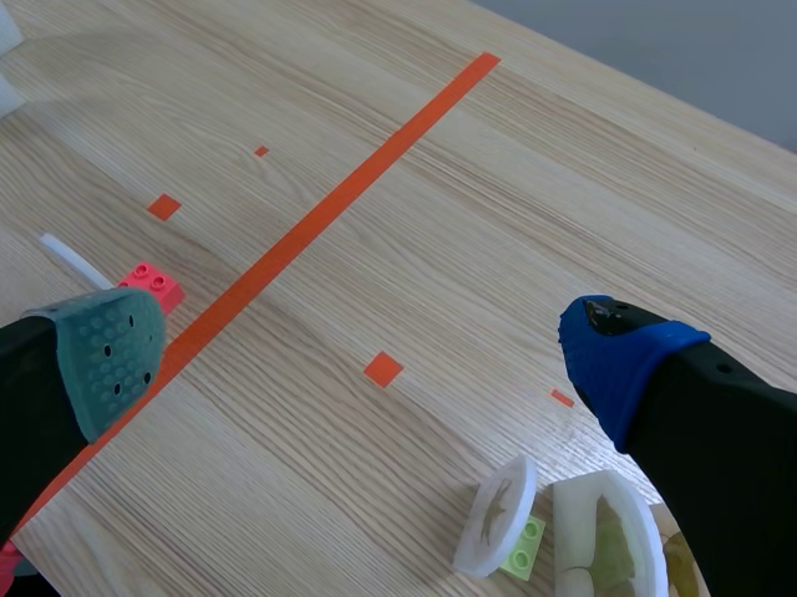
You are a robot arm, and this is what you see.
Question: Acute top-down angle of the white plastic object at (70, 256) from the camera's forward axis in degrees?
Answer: Around 59°

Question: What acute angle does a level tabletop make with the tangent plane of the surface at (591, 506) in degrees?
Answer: Around 83°

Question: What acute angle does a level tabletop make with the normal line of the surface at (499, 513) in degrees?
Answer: Around 5°

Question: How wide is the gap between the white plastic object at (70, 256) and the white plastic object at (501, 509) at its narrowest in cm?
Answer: Around 28 cm

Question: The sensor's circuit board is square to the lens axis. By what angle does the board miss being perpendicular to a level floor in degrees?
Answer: Around 63°

